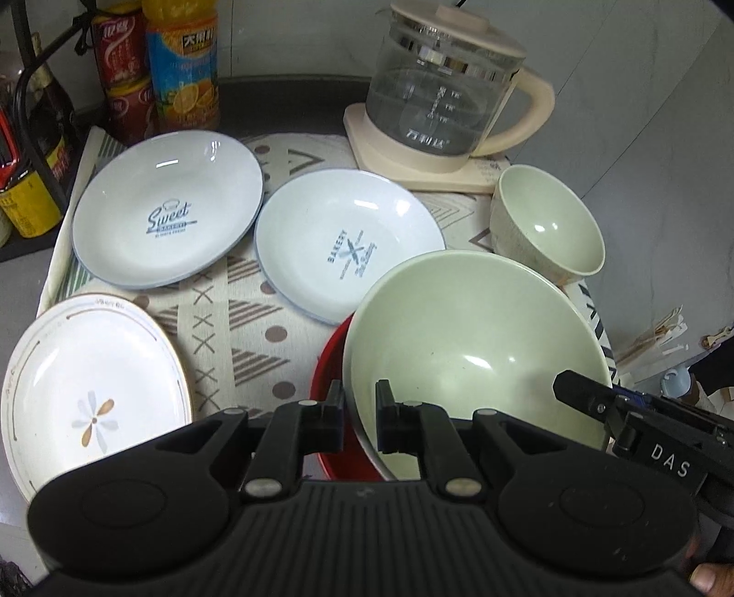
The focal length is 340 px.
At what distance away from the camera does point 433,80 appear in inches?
10.26

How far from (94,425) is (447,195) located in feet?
1.42

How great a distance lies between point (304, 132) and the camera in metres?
0.38

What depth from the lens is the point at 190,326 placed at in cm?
25.5

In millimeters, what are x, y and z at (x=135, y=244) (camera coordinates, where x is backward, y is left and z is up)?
(-274, 221, 60)

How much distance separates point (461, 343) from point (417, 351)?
0.104 ft

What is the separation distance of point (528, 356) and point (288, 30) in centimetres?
44.4

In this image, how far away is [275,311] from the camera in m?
0.28

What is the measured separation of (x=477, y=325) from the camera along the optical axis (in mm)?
211

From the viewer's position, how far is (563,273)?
284 mm

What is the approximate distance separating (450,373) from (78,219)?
0.35 metres

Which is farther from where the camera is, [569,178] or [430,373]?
[569,178]

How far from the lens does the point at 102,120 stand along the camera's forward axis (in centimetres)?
27.3

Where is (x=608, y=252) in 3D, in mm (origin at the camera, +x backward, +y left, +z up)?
(-805, -723, 159)

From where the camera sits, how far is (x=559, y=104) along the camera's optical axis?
506 mm

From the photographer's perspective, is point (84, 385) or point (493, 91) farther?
point (493, 91)

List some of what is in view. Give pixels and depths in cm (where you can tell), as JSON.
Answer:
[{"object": "large green bowl", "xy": [473, 349], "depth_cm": 21.7}, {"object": "flower plate", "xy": [92, 395], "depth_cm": 20.5}, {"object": "red bowl", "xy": [358, 456]}]

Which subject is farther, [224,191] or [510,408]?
[224,191]
